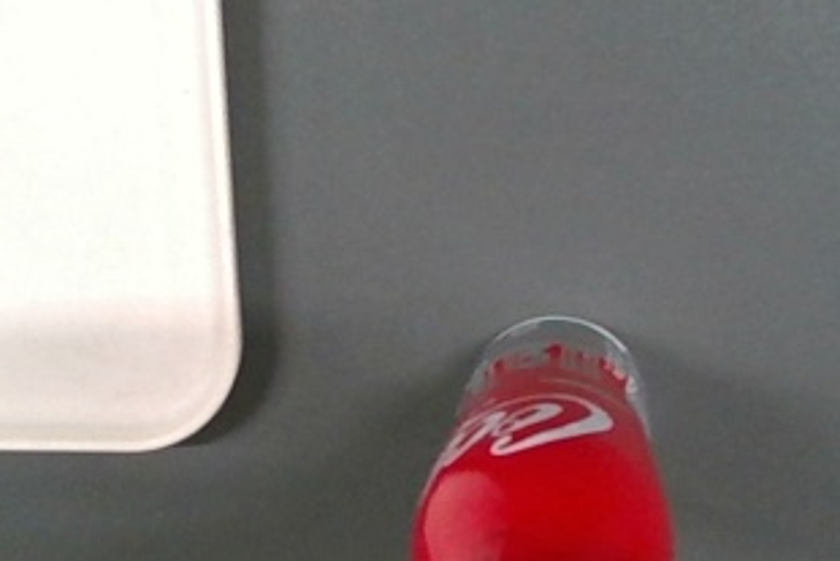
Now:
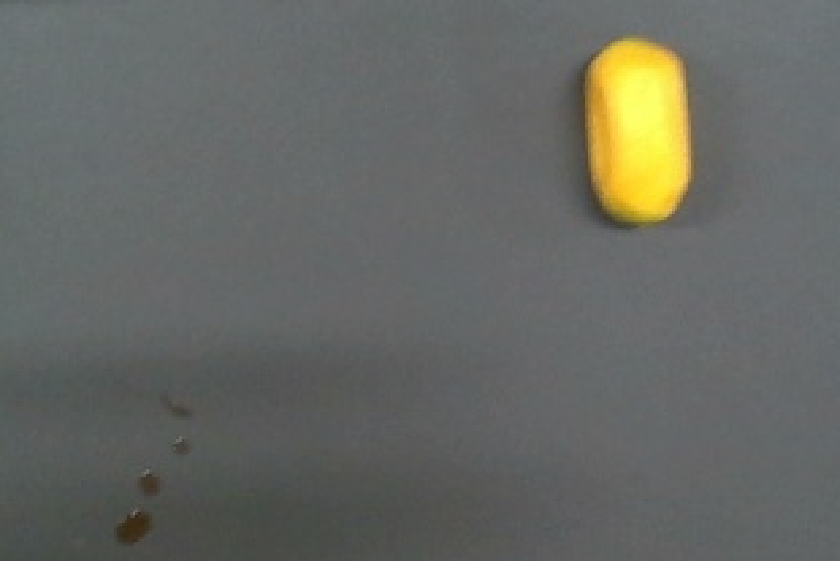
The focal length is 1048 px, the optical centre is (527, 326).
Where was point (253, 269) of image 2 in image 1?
[735, 481]
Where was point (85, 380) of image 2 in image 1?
out of view
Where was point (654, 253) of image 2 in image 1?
out of view
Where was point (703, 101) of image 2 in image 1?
out of view
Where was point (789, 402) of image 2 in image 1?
out of view
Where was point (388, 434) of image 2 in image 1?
out of view
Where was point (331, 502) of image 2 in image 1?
out of view
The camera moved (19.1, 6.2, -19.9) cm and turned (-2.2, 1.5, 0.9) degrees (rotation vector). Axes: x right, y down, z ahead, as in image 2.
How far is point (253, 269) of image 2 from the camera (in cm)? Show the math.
In image 1: (735, 481)
Lens distortion: small
Without the rotation = (735, 481) rotated by (2.2, -1.5, -0.9) degrees = (708, 436)
Shift in x = 708 - 253 = 455 px
Pixels from centre = 708 - 527 = 181 px
Depth = (focal length * move right - pixels from centre * move ahead) / shift = (1048 * 19.1 - 181 * (-19.9)) / 455 = (20016.8 - (-3601.9)) / 455 = 23618.7 / 455 = 51.9 cm
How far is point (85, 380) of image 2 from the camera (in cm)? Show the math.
In image 1: out of view, so can't triangulate
Estimated depth ~ 53.1 cm
